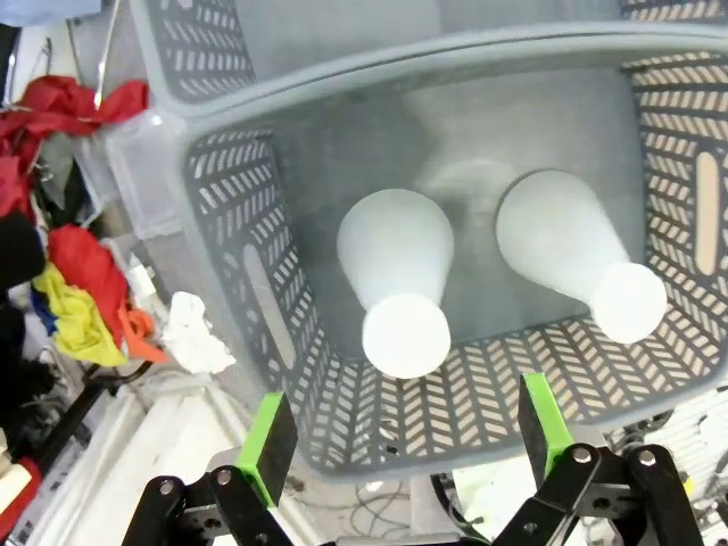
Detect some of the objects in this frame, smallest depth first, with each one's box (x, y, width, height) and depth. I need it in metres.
gray plastic basket: [131, 0, 489, 117]; 0.189 m
white bottle: [337, 189, 117, 190]; 0.225 m
white bottle: [496, 169, 171, 175]; 0.234 m
gray plastic basket: [171, 23, 557, 457]; 0.266 m
red cloth: [0, 76, 149, 142]; 0.948 m
red cloth: [48, 225, 79, 122]; 1.083 m
yellow cloth: [33, 262, 94, 104]; 1.096 m
clear plastic container: [104, 108, 77, 132]; 1.136 m
clear plastic container: [72, 134, 47, 92]; 1.139 m
crumpled white tissue: [162, 291, 73, 82]; 1.338 m

